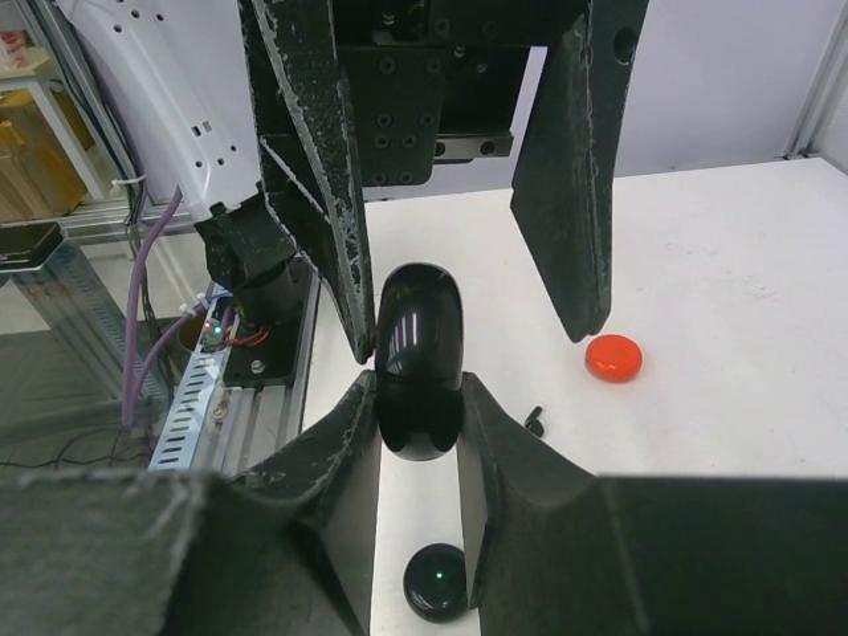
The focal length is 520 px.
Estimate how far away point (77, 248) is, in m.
0.76
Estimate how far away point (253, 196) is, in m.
0.46
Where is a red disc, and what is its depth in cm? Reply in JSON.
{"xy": [614, 357], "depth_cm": 46.1}
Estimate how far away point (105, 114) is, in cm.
67.9
